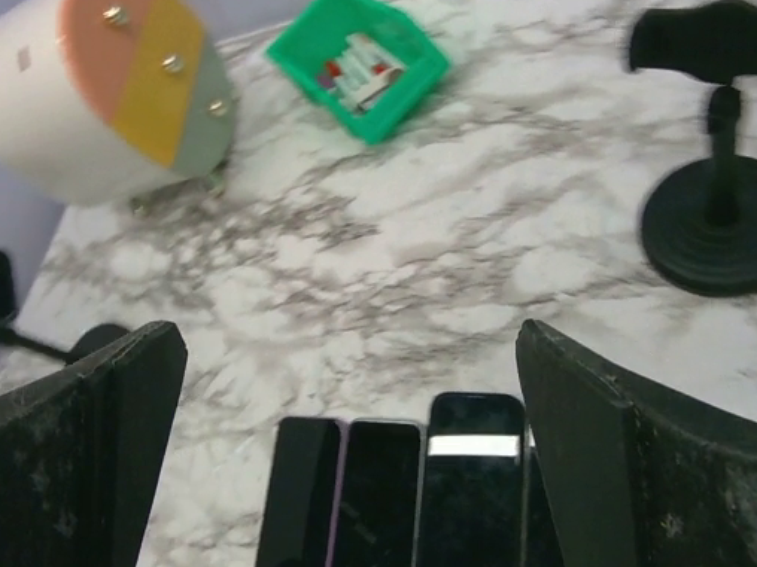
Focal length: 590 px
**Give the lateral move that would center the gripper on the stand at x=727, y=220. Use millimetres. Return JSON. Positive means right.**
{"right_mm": 259}

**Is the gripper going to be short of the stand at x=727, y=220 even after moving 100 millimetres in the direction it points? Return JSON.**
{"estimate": true}

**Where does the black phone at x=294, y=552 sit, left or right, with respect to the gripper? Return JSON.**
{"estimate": "left"}

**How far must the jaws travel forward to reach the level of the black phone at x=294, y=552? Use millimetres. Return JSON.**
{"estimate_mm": 38}

